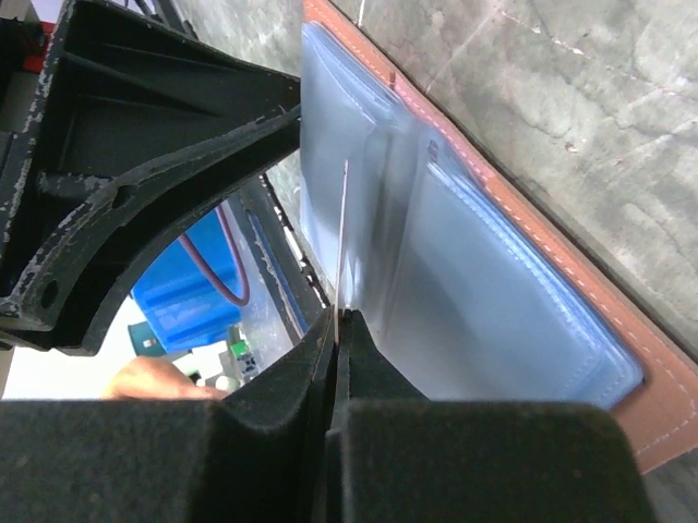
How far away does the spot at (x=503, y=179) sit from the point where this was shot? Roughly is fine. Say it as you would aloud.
One hundred millimetres.
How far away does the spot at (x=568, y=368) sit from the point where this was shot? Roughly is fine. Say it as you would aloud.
Ninety-two millimetres.
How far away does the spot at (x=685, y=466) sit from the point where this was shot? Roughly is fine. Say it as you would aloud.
Eighty-three millimetres.
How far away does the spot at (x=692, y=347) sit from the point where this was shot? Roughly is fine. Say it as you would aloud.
Seventy-four millimetres.
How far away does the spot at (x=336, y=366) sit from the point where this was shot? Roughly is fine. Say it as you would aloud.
Ninety-seven millimetres.
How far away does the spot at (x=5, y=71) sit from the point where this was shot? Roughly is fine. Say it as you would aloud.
One hundred forty-one millimetres.
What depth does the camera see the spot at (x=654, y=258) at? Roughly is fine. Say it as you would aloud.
Seventy-five millimetres.
